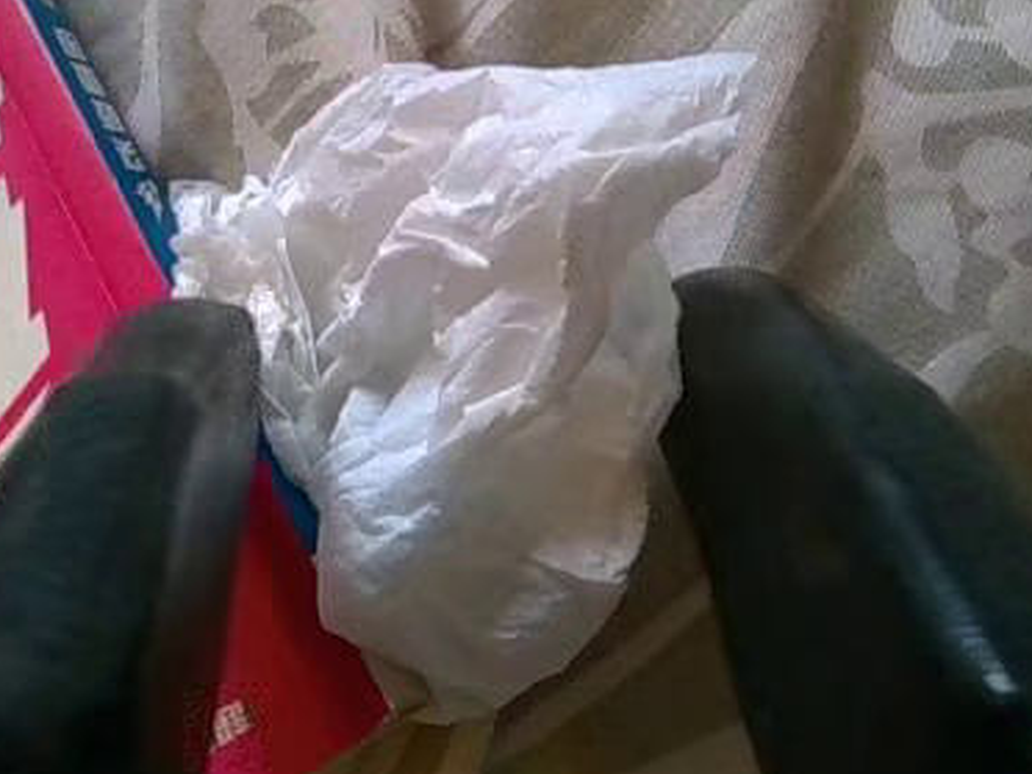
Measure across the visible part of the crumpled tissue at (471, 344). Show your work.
True size: about 5.8 cm
Opposite edges: (462, 70), (484, 714)
Size in the image = sqrt((484 - 462)^2 + (714 - 70)^2) = 644 px
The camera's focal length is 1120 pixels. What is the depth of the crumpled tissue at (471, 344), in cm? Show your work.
Depth = focal length * true size / size in the image = 1120 * 5.8 / 644 = 10.1 cm
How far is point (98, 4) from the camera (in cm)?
13.9
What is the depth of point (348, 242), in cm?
10.8
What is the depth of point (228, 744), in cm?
10.2
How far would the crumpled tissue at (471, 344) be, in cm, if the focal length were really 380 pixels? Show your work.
Depth = focal length * true size / size in the image = 380 * 5.8 / 644 = 3.4 cm
